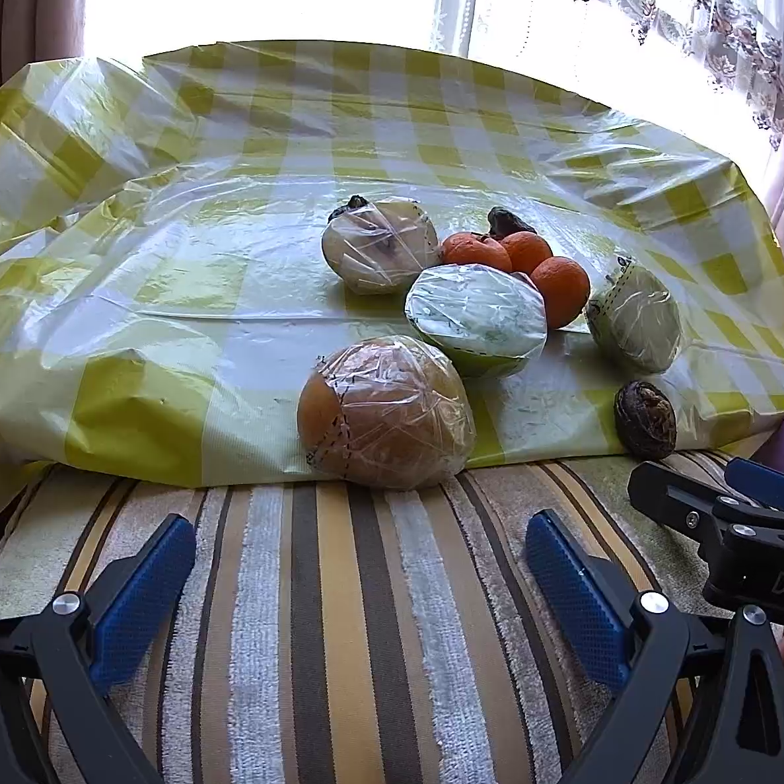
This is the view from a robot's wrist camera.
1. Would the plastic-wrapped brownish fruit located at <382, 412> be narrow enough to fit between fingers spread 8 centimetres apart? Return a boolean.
True
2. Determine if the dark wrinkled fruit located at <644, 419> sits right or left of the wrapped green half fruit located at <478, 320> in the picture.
right
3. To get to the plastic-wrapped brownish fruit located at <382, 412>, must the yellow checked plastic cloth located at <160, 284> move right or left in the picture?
right
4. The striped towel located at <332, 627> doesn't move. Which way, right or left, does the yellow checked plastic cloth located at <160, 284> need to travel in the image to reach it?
right
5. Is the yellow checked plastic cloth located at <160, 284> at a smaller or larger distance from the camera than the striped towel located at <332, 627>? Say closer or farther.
farther
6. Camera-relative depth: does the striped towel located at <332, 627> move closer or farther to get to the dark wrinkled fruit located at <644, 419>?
farther
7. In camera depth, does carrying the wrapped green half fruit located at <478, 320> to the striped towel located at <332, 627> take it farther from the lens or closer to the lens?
closer
